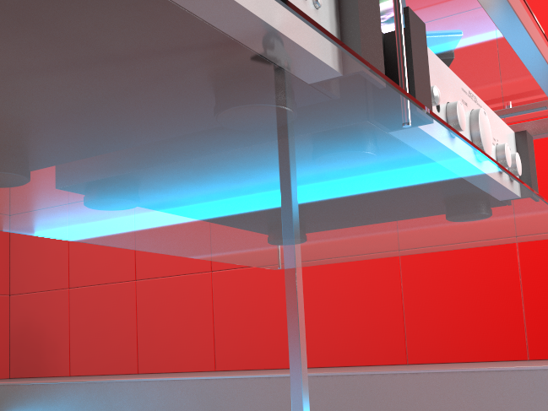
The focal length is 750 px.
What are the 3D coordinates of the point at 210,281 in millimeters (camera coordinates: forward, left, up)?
(3772, 321, -385)

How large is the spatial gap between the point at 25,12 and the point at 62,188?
0.34 m

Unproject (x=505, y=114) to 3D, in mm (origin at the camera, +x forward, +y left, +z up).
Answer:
(1167, -355, 139)

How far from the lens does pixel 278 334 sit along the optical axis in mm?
3533

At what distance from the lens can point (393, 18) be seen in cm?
84

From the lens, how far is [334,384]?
2.49m

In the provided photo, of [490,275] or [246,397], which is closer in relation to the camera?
[246,397]

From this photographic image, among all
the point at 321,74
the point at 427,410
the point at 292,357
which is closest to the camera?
the point at 321,74

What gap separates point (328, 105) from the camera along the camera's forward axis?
47cm

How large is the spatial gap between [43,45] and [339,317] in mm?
3110

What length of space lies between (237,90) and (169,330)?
3536 millimetres

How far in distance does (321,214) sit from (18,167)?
0.36 m

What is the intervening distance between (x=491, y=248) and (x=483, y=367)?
92 cm

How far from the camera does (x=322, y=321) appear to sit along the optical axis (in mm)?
3427

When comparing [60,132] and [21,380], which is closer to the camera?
[60,132]

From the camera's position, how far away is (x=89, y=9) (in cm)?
33

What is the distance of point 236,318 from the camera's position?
3.66 m

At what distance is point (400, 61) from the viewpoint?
526mm

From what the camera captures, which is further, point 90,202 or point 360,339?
point 360,339

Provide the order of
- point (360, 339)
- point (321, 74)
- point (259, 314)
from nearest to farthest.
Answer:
1. point (321, 74)
2. point (360, 339)
3. point (259, 314)

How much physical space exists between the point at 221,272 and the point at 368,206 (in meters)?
2.99

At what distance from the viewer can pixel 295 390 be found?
1.36 metres

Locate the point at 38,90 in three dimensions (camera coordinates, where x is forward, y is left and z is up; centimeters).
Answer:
(42, 13, 6)
